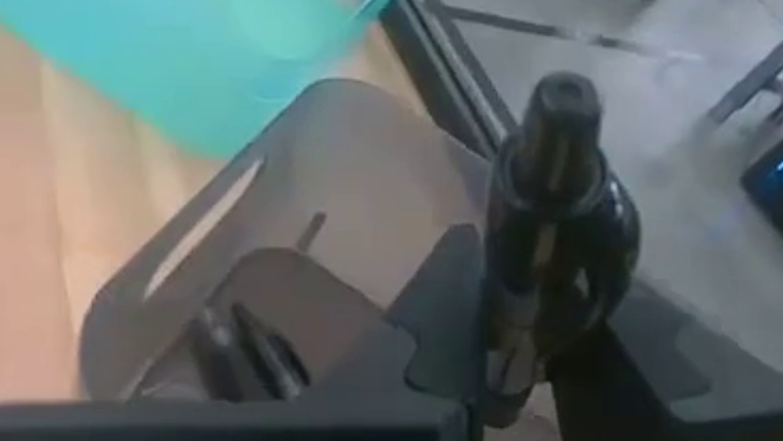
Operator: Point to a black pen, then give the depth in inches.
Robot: (537, 224), 2.8 in
